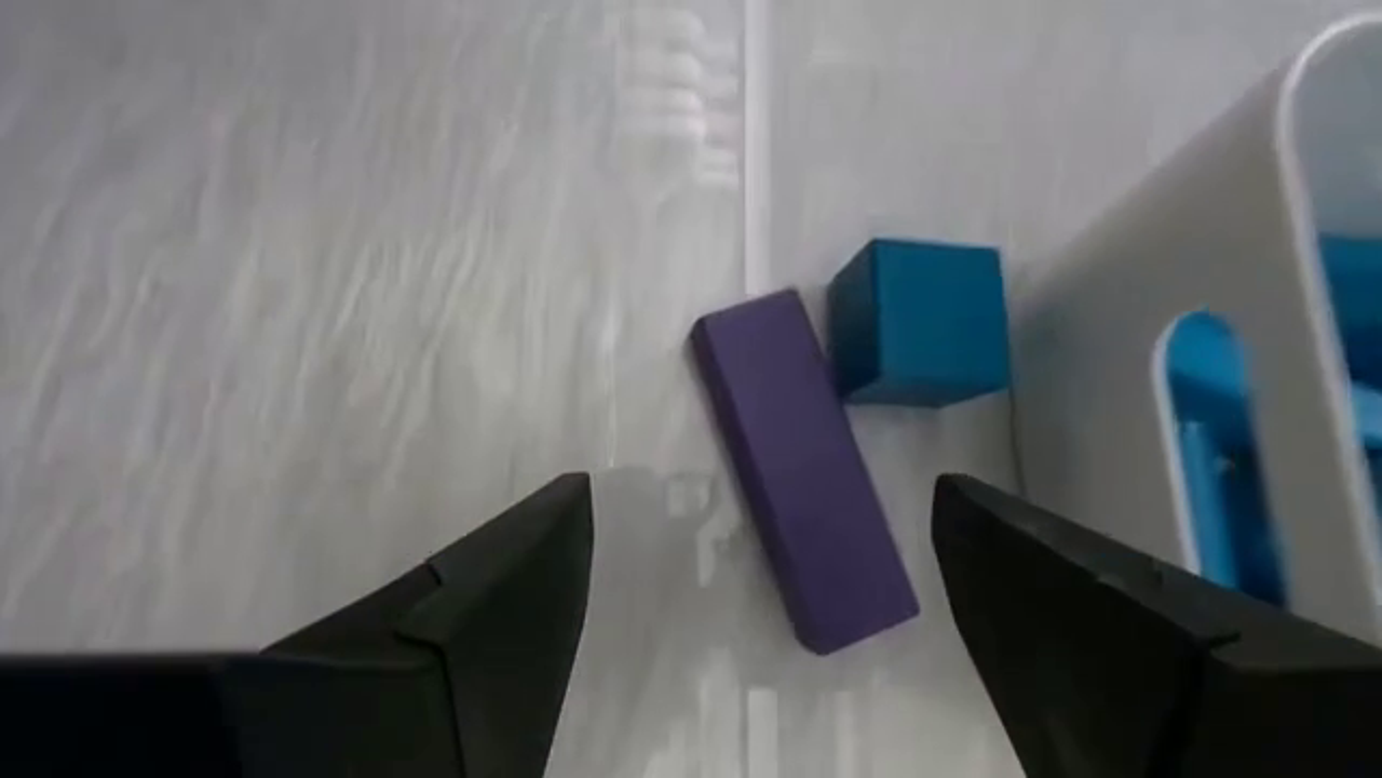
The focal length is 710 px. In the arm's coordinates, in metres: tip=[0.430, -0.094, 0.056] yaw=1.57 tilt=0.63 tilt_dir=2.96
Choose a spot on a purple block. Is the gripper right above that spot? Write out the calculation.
Purple block: at (804, 502)
Where the gripper would land: (702, 531)
Error right in the picture ≈ 0.020 m
Error up in the picture ≈ 0.005 m
Picture right, in the arm's axes = (cos(yaw), sin(yaw)) = (cos(1.57), sin(1.57)) = (0.001, 1.000)
Picture up, in the arm's axes = (-sin(yaw), cos(yaw)) = (-1.000, 0.001)
Move = error right × picture right + error up × picture up = 0.020 × (0.001, 1.000) + 0.005 × (-1.000, 0.001) = (-0.005, 0.020) m
Target = tip + move = (0.430, -0.094) + (-0.005, 0.020) = (0.425, -0.074) m
Distance to move = √((-0.005)² + 0.020²) = 0.021 m
Lined up (within 0.02 m)? 0.021 ≥ 0.02, so no
